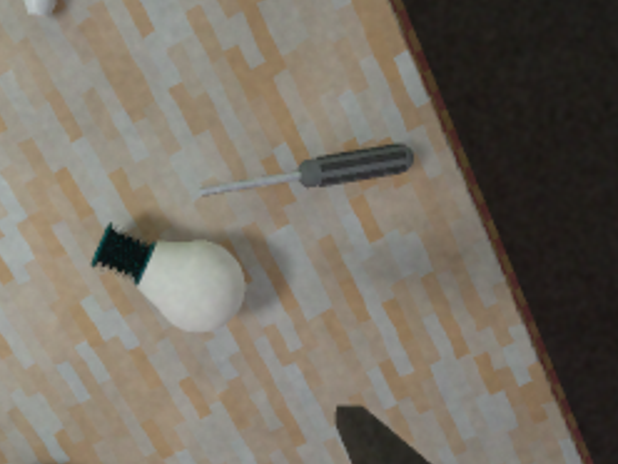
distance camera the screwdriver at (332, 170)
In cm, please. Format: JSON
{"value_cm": 30.1}
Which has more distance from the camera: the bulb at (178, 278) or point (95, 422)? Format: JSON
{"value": "point (95, 422)"}
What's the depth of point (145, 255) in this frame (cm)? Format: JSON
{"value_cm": 27.3}
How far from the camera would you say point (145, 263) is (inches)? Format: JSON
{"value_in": 10.6}
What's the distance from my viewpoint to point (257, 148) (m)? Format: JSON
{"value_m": 0.305}
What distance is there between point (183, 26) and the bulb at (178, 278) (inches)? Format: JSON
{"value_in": 5.0}
